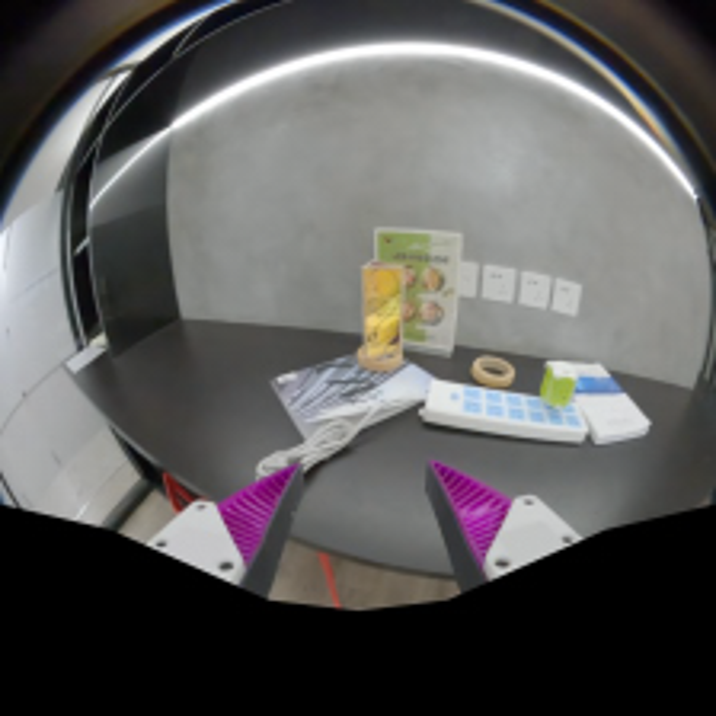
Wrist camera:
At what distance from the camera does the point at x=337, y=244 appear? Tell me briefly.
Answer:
Around 72.6 centimeters.
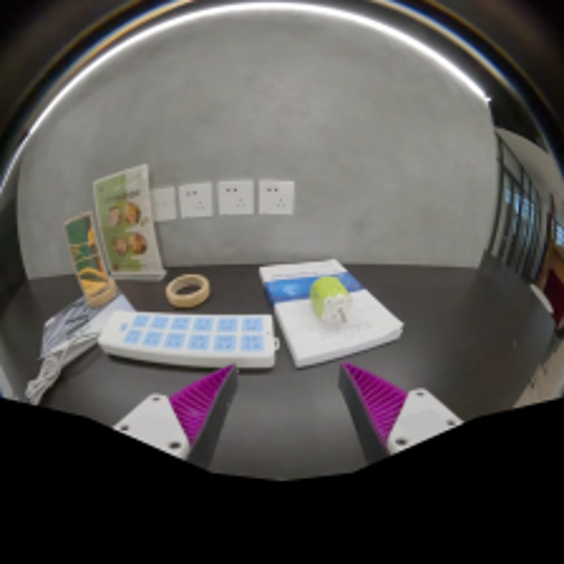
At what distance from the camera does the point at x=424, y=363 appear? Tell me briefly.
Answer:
Around 31.5 centimeters.
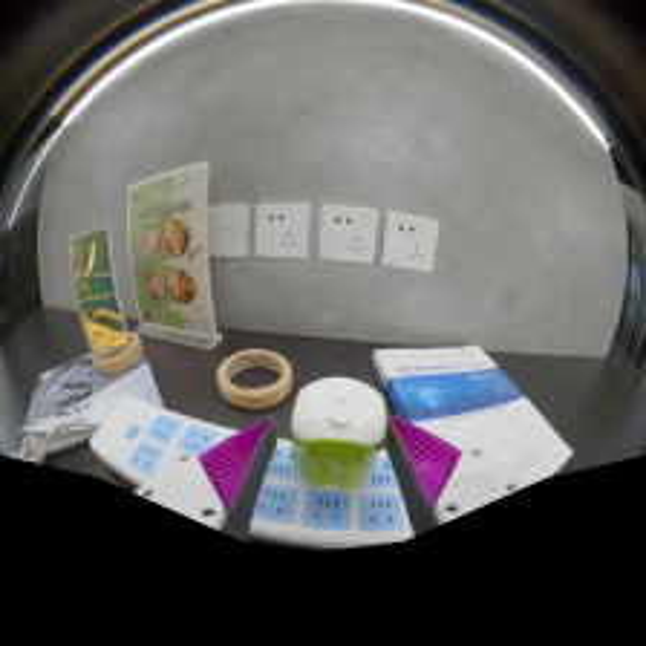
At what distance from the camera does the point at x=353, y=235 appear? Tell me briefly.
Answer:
Around 37.4 centimeters.
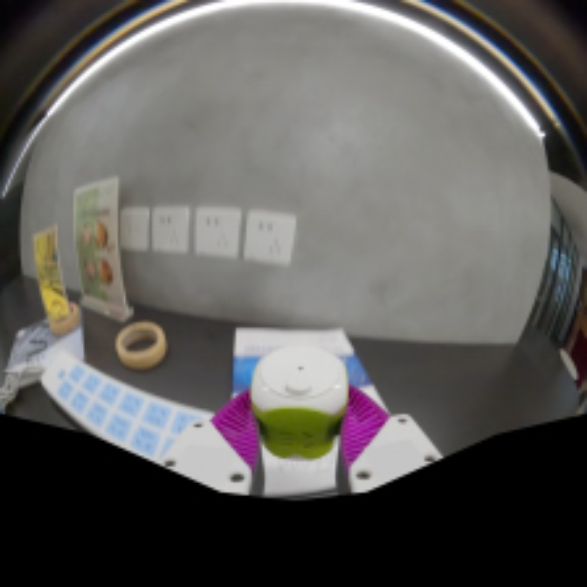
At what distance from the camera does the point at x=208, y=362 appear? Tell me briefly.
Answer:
Around 35.6 centimeters.
